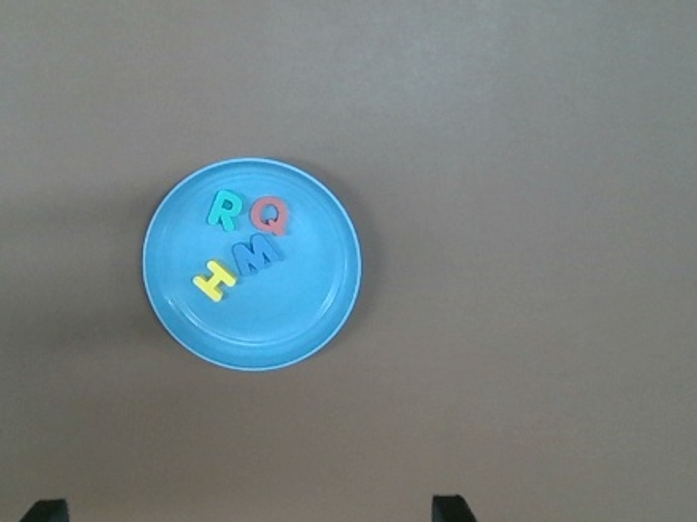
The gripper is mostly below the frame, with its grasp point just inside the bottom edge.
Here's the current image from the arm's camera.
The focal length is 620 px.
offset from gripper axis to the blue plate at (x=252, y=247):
left by 0.9 inches, then up by 1.7 inches
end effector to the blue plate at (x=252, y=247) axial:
16.2 inches
